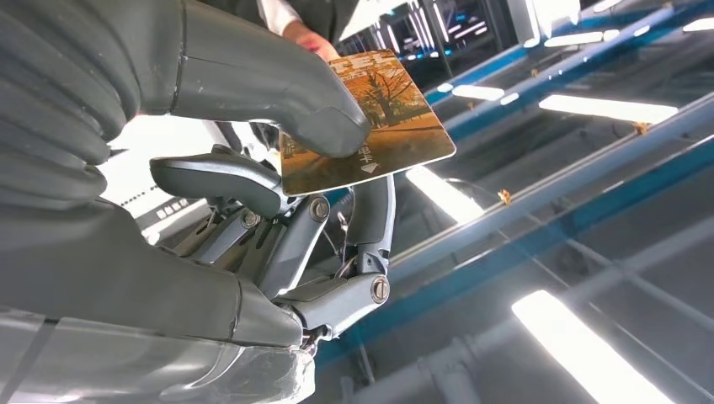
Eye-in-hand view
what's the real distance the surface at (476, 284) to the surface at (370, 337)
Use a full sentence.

The distance of the surface at (476, 284) from the surface at (370, 337) is about 0.78 metres.

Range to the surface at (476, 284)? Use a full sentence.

The surface at (476, 284) lies at roughly 2.31 metres from the camera.

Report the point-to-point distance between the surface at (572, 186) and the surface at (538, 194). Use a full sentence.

From the surface at (572, 186) to the surface at (538, 194) it is 0.23 metres.

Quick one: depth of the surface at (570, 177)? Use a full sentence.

The camera's distance to the surface at (570, 177) comes out to 2.34 metres.

